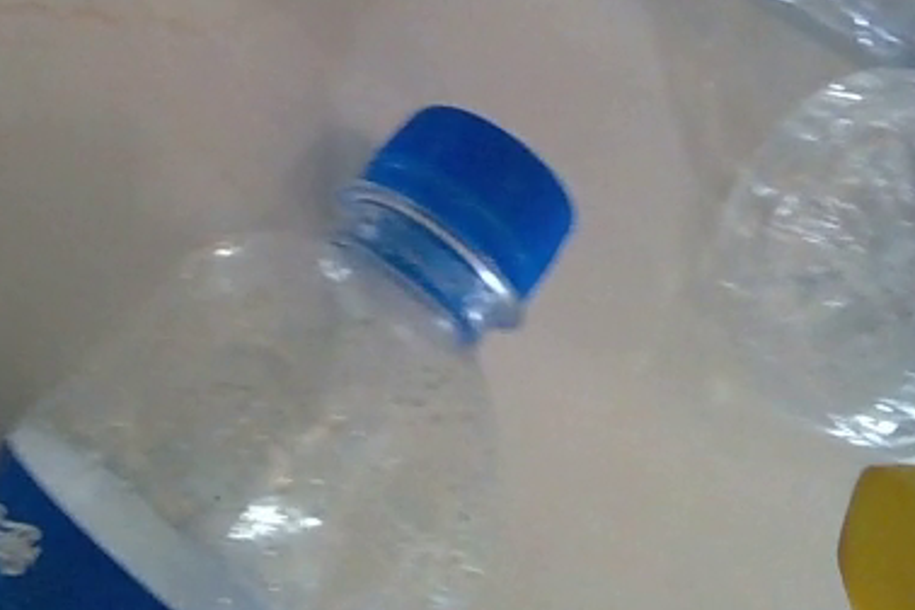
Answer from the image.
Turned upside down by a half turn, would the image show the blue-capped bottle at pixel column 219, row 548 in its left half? No
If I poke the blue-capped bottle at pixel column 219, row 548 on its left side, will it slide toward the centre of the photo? Yes
